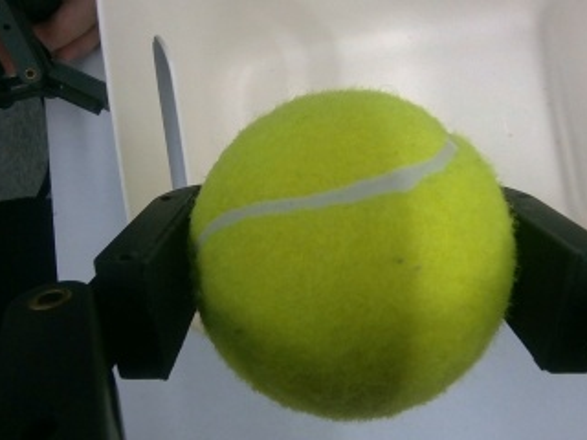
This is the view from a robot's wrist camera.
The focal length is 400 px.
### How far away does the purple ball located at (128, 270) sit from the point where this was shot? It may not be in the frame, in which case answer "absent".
absent

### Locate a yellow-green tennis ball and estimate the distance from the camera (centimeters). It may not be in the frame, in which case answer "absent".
(351, 252), 6.5 centimetres

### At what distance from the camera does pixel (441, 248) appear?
The camera is 6.6 centimetres from pixel (441, 248).

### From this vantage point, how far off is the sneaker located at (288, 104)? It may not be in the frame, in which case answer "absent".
absent

